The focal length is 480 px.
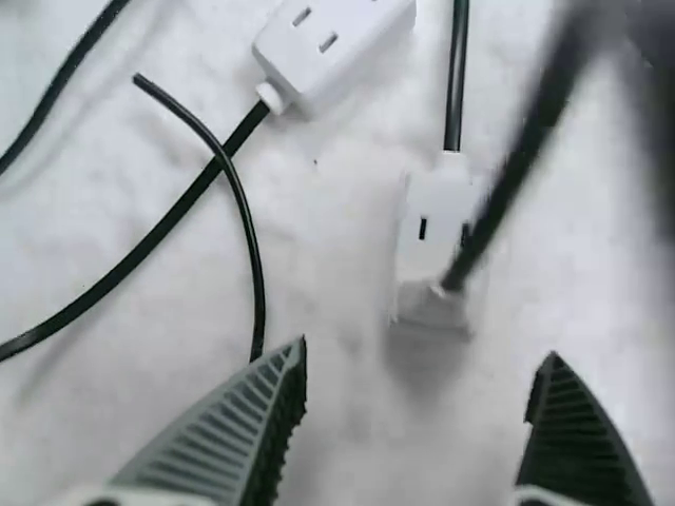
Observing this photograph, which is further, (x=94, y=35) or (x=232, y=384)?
(x=94, y=35)

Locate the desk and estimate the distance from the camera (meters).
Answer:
[348, 169], 0.151 meters

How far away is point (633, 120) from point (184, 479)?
150 millimetres

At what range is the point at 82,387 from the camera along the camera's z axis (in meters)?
0.16

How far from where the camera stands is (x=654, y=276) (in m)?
0.14

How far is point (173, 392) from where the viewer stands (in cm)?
16.0

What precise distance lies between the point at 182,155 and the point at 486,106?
9.6cm

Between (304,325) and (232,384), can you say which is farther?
(304,325)

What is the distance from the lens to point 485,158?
144mm

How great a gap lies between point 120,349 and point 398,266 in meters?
0.10

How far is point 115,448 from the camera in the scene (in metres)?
0.16

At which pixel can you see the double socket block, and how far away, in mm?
(329,42), 140 mm

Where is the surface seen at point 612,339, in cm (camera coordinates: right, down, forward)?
(8.6, 2.8, 14.6)

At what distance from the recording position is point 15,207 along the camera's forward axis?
0.16 m

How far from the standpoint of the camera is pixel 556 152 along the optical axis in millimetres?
144

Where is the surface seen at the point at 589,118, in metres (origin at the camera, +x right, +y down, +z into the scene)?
(0.077, -0.038, 0.142)

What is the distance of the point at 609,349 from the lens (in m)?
0.15

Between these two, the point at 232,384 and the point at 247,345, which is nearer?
the point at 232,384
